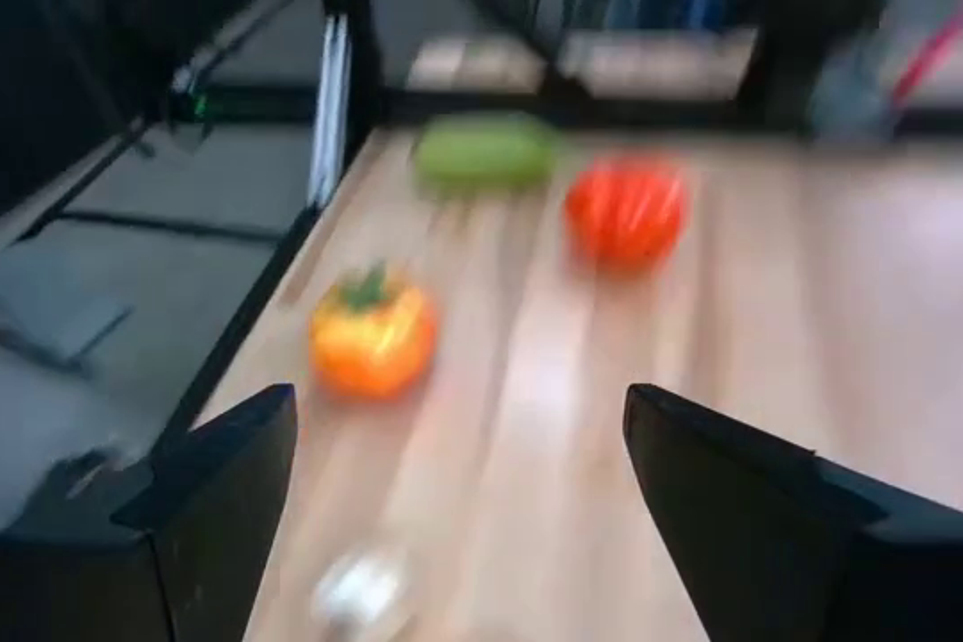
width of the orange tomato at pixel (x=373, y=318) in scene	7.3 centimetres
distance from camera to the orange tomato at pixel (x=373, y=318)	33.3 centimetres
